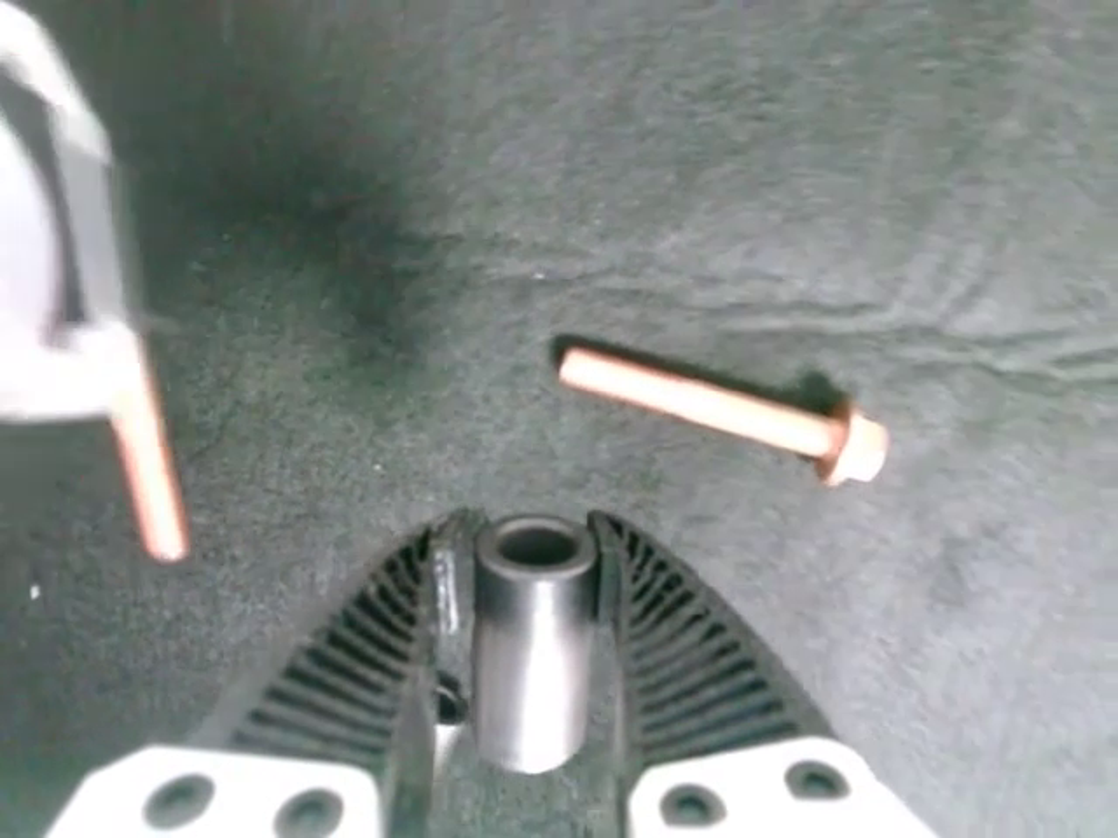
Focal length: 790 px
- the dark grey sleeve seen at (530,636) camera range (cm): 12.0
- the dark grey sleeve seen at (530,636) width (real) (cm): 1.9
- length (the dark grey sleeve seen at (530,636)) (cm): 4.2
